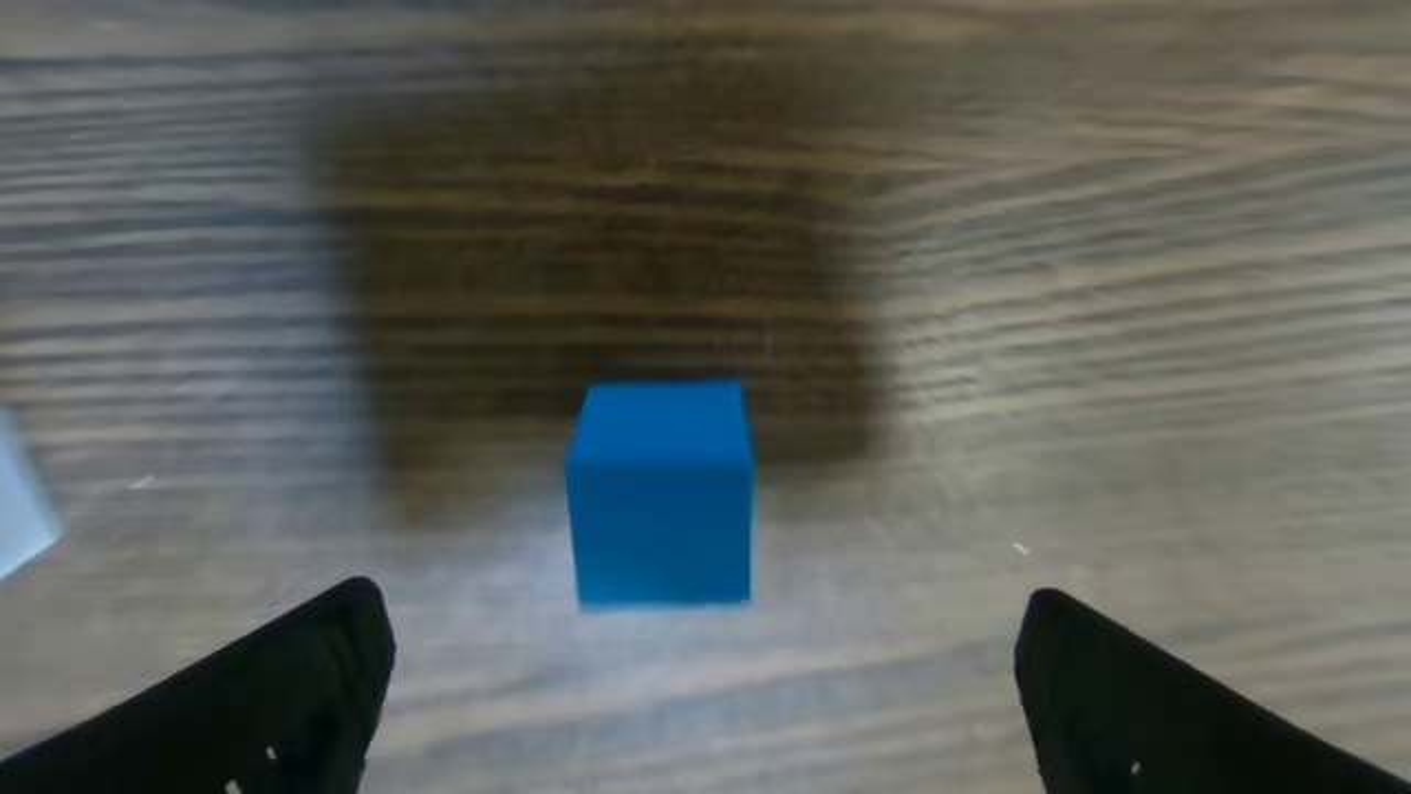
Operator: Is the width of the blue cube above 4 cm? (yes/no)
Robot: No.
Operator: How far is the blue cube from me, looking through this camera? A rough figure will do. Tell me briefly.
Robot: Relative to the camera, the blue cube sits at a depth of 10 cm.
